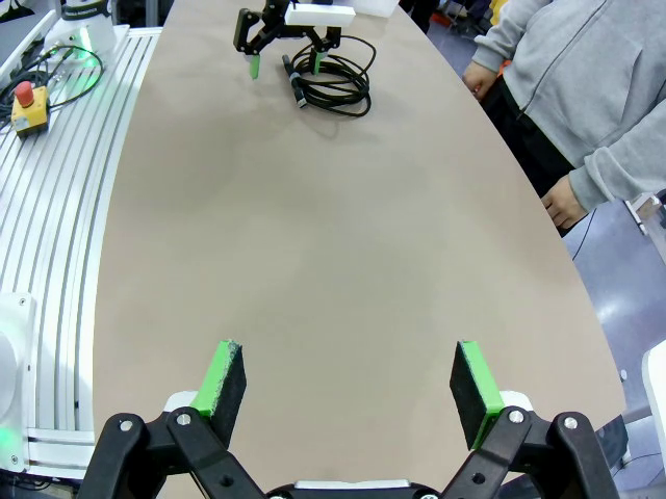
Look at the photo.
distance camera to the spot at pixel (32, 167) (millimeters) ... 512
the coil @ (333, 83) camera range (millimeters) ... 554
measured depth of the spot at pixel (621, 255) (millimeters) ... 1998
